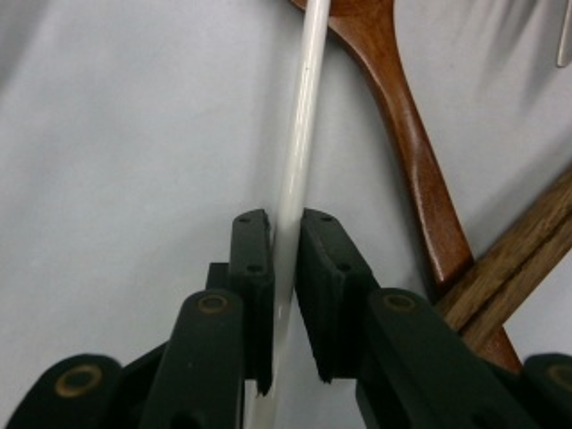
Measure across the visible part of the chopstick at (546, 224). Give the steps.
Real span ≈ 1.3 cm
Endpoints: (529, 209), (569, 245)
Span in pixels = √((569 - 529)² + (245 - 209)²) = 54 px
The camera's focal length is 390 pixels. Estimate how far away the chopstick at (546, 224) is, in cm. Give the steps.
Distance from the camera = focal length × real span / span in pixels = 390 × 1.3 / 54 = 9.4 cm
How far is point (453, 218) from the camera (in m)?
0.106
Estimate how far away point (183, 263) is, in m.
0.111
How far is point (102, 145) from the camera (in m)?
0.110
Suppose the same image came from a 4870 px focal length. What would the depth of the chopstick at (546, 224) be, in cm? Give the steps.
Distance from the camera = focal length × real span / span in pixels = 4870 × 1.3 / 54 = 117.2 cm
